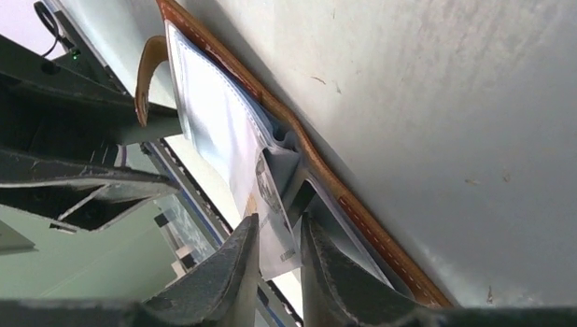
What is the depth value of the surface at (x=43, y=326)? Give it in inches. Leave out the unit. 1.2
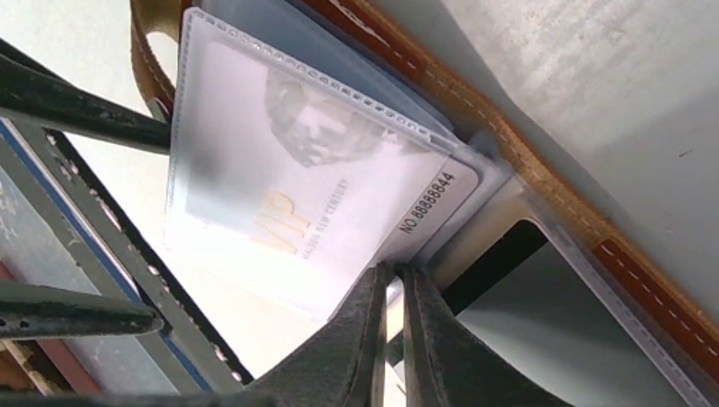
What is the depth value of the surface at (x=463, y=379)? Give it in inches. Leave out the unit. 3.2
